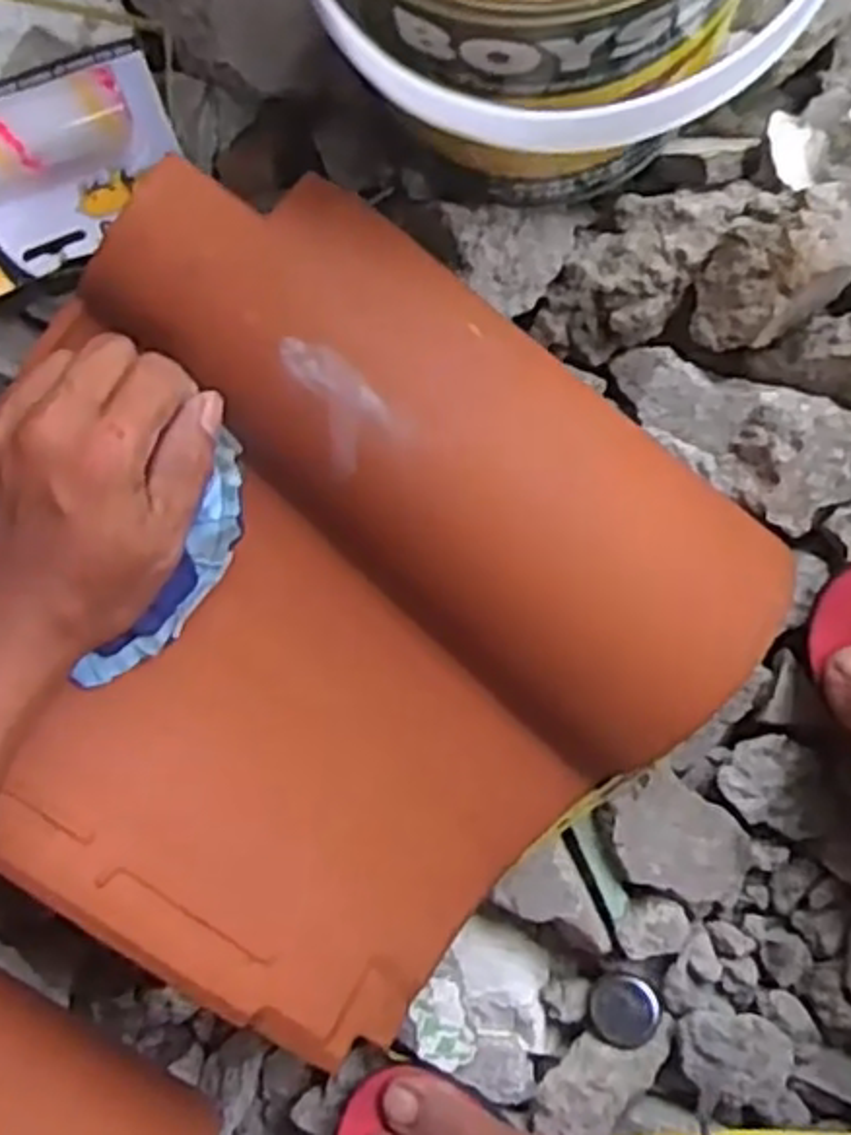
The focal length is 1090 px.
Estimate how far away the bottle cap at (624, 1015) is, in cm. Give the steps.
Opposite edges: (625, 972), (626, 1050)
True span ~ 3.8 cm
Apparent span = sqrt((626 - 625)**2 + (1050 - 972)**2) = 78 px
Distance = focal length * true span / apparent span = 1090 * 3.8 / 78 = 53.1 cm
